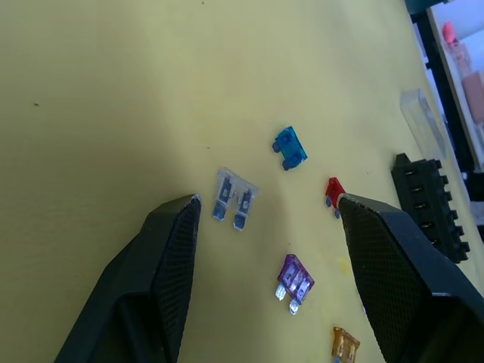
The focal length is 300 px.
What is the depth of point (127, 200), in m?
0.086
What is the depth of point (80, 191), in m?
0.078
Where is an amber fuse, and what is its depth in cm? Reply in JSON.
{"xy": [345, 345], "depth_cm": 13.5}
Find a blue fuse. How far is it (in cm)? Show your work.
Pixel: (290, 149)
Opposite edges: (280, 132), (297, 166)
Size in pixels = √((297 - 280)² + (166 - 132)²) = 38 px
True size ≈ 1.7 cm
Distance from the camera = focal length · true size / size in pixels = 300 · 1.7 / 38 = 13.4 cm
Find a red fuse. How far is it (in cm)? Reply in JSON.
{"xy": [331, 189], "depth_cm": 16.5}
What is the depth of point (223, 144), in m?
0.116
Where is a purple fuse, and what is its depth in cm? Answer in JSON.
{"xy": [293, 277], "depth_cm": 12.1}
